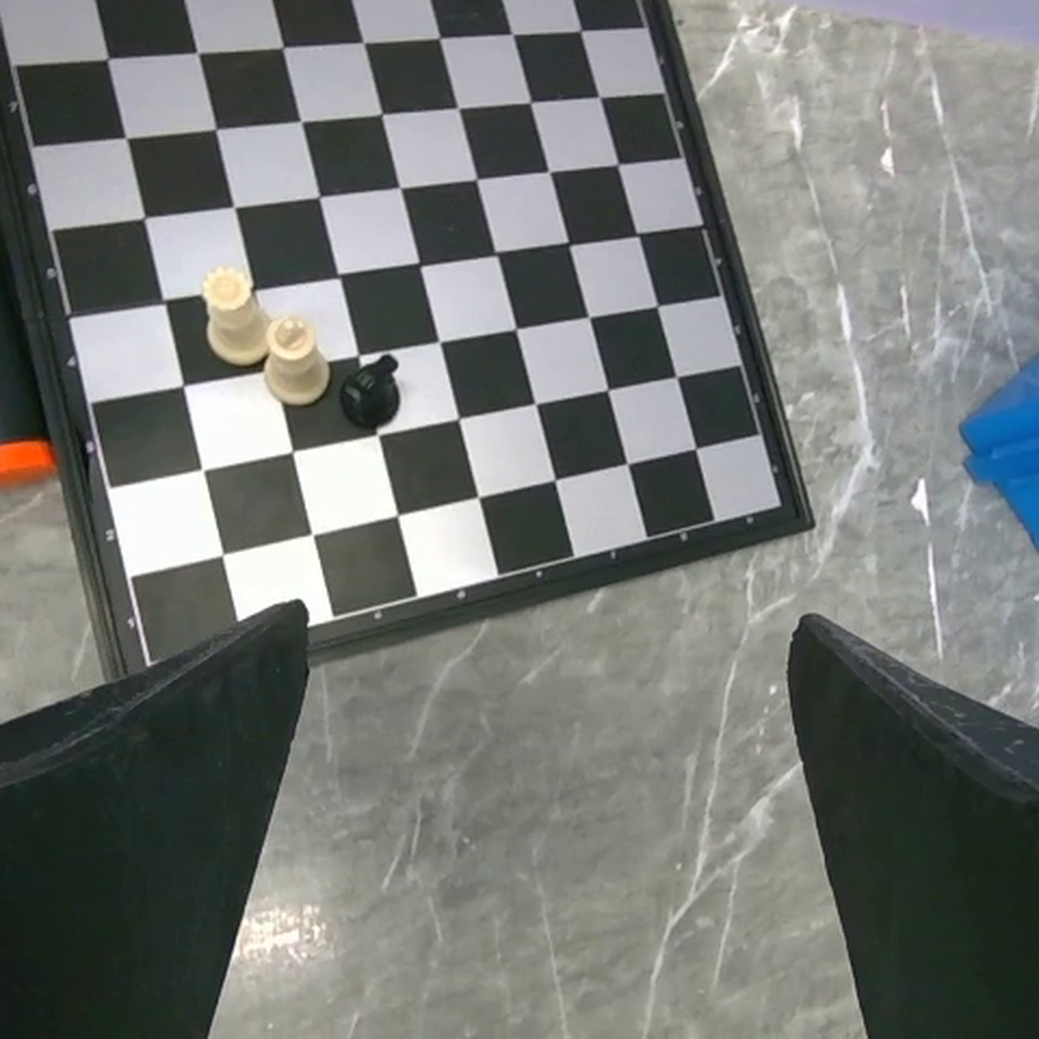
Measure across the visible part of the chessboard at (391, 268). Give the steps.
Physical span ≈ 31.5 cm
Edge pixels: (36, 358), (716, 186)
Span in pixels = √((716 − 36)² + (358 − 186)²) = 701 px
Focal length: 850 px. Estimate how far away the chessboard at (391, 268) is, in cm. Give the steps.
Distance = focal length × physical span / span in pixels = 850 × 31.5 / 701 = 38.2 cm
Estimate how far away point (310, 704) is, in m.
0.36
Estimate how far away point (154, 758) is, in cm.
9.6
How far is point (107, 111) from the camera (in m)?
0.35
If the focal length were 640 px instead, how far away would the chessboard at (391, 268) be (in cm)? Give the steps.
Distance = focal length × physical span / span in pixels = 640 × 31.5 / 701 = 28.8 cm
